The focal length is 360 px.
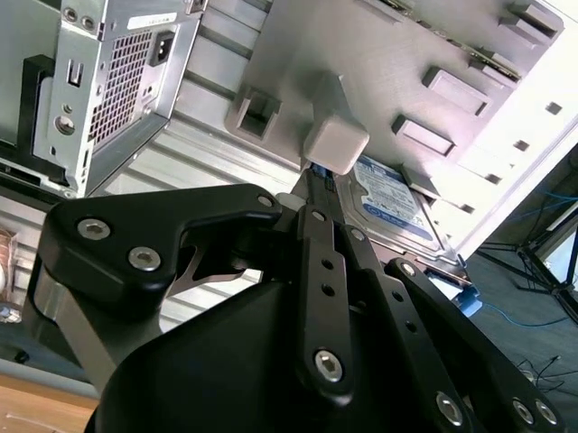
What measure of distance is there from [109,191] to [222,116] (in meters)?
0.156

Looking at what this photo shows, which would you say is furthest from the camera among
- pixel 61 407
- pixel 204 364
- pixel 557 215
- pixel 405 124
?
pixel 557 215

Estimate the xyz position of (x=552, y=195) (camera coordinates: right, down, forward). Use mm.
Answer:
(925, -68, 1238)

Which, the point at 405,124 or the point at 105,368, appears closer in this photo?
the point at 105,368

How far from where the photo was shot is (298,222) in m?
0.116

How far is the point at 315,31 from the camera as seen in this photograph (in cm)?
29.1

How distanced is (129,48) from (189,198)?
16.5 centimetres

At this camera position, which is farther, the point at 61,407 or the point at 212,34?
the point at 61,407

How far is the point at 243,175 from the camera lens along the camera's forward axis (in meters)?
0.370

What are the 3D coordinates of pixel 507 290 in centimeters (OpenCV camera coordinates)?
(90.2, 31.5, 145.9)

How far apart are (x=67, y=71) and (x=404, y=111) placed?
0.859 feet

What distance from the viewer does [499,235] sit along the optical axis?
1335mm

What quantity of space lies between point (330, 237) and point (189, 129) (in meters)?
0.273

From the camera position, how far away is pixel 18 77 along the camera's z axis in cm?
17.0

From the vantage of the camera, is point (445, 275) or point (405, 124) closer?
point (445, 275)

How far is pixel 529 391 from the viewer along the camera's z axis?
0.085m

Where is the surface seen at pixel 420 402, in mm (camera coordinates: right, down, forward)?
(24, 35, 65)

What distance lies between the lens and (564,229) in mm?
1178

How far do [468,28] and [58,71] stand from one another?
0.290 meters

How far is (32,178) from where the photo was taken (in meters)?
0.189

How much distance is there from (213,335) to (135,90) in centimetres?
23.8

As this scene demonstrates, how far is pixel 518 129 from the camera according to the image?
0.333 meters

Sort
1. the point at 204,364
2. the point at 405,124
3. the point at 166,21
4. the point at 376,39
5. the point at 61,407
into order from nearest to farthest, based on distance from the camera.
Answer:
the point at 204,364 < the point at 166,21 < the point at 376,39 < the point at 405,124 < the point at 61,407
